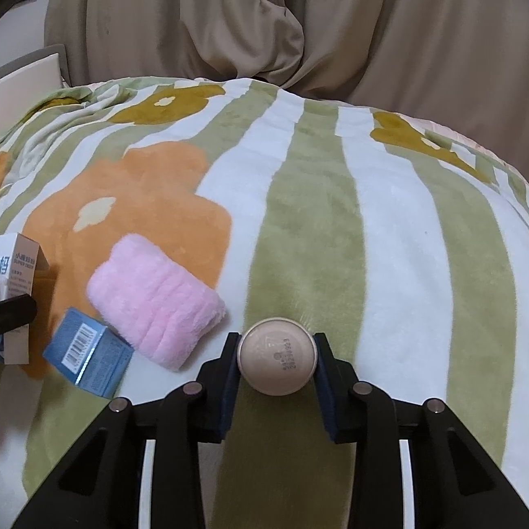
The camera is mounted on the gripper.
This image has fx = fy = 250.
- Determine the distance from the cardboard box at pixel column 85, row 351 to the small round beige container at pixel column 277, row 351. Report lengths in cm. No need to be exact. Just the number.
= 10
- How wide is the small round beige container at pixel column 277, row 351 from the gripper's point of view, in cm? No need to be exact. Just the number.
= 3
